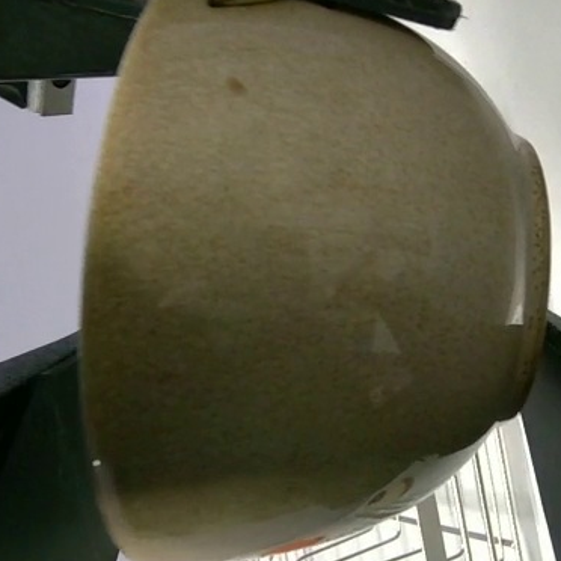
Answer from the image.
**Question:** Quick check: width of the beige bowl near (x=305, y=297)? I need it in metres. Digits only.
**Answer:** 0.067

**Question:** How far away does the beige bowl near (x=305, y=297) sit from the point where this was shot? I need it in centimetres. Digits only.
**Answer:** 7.6

